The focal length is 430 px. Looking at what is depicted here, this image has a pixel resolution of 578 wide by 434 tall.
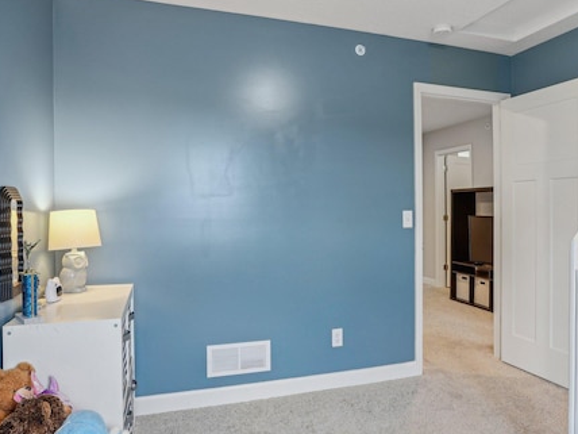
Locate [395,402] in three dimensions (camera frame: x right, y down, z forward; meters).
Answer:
(0.66, 1.14, 2.62)

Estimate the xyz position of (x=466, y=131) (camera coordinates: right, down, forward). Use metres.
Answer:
(2.36, -1.13, 5.57)

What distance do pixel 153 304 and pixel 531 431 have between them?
86.5 inches

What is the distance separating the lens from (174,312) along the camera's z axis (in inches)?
102

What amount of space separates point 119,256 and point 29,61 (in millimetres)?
1080

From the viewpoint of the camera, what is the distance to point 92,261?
249 centimetres

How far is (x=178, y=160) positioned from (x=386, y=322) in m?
1.77

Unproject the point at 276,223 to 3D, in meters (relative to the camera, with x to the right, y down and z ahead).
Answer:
(-0.08, 0.04, 2.77)

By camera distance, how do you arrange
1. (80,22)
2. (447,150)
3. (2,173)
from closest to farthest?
(2,173) < (80,22) < (447,150)

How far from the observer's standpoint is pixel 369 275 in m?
2.96

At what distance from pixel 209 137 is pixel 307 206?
0.75 meters

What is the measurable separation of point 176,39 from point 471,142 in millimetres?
4194

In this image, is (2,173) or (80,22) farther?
(80,22)

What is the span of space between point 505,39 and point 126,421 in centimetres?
332

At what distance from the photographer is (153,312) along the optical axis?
8.43 ft

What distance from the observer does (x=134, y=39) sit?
2529mm

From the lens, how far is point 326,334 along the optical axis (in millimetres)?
2869

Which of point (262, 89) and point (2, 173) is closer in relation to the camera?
point (2, 173)

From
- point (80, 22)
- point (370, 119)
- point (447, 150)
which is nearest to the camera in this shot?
point (80, 22)

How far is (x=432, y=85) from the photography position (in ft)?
10.1

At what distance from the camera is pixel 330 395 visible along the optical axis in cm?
275

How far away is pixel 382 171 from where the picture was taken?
9.75 ft
